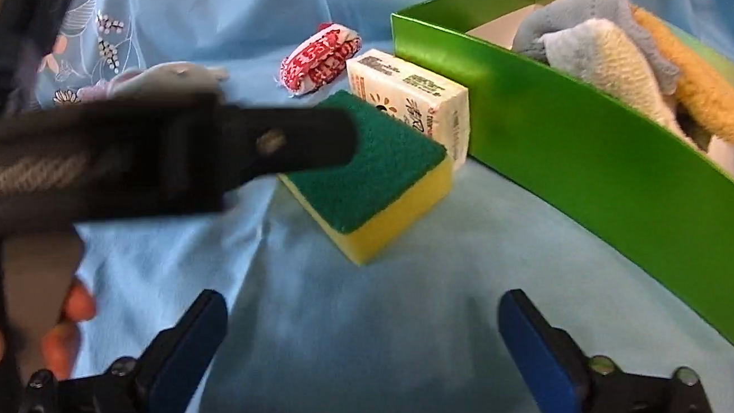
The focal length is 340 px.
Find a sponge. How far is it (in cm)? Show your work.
Position in the image: (383, 179)
Opposite edges: (308, 213), (410, 126)
Size in pixels = sqrt((410 - 308)^2 + (213 - 126)^2) = 134 px
Actual size: about 6.4 cm
Depth = focal length * actual size / size in pixels = 340 * 6.4 / 134 = 16.2 cm
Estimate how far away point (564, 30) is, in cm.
13.7
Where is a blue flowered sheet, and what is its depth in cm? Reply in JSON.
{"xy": [366, 392], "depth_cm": 11.6}
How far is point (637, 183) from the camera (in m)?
0.111
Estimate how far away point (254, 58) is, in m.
0.340
